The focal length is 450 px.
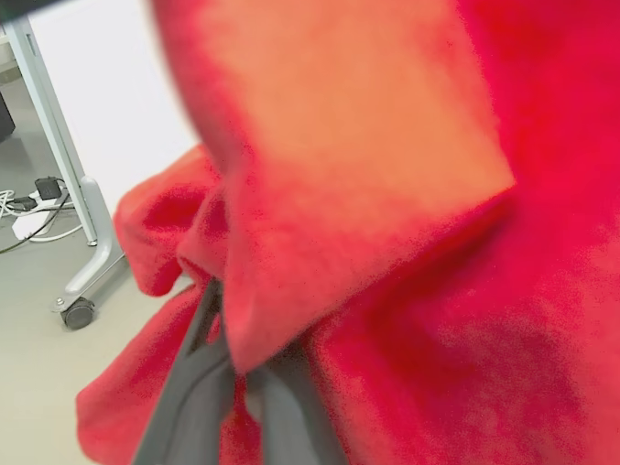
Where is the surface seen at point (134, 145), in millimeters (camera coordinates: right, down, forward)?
(-314, -158, 775)

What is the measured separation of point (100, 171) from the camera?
83.5cm

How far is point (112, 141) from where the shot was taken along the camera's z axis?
0.785 meters

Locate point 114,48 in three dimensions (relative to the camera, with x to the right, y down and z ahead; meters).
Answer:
(-0.305, -0.289, 0.680)

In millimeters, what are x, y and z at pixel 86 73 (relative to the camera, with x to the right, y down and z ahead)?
(-375, -269, 721)

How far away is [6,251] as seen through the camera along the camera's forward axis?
1.064 metres

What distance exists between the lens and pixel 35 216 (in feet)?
3.943

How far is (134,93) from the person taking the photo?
71.7 cm

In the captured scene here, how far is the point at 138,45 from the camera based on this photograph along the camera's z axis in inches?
26.11

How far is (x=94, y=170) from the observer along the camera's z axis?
837 millimetres

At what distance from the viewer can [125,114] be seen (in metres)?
0.745

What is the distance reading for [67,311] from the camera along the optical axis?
806 millimetres
